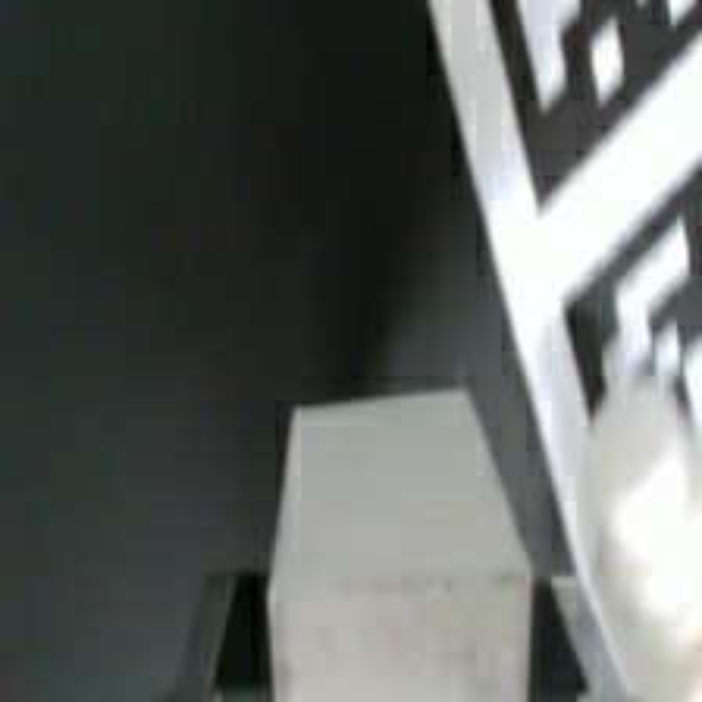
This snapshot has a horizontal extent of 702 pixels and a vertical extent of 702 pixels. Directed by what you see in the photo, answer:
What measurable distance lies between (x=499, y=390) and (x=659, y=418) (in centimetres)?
3.4

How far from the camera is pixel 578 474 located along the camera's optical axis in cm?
12.6

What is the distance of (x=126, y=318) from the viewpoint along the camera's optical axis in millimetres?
110

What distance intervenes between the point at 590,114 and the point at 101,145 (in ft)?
0.352

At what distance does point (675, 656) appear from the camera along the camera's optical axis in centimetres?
11.3

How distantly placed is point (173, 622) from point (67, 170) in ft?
0.209

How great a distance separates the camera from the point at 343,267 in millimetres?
113

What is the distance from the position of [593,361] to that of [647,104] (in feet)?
0.116

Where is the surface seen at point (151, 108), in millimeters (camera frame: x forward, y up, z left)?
(104, 28, 43)

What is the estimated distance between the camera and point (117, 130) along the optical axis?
10.4 cm

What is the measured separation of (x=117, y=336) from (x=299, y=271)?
4.1 cm

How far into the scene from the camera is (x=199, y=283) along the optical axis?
0.111 meters

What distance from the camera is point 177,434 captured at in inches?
4.54

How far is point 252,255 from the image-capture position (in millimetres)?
111

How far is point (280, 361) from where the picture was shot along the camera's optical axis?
0.115m

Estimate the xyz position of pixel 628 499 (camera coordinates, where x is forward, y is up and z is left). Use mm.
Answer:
(108, -19, -59)

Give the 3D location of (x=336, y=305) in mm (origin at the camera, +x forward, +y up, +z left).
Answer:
(114, 5, 4)

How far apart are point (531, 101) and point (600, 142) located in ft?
0.059
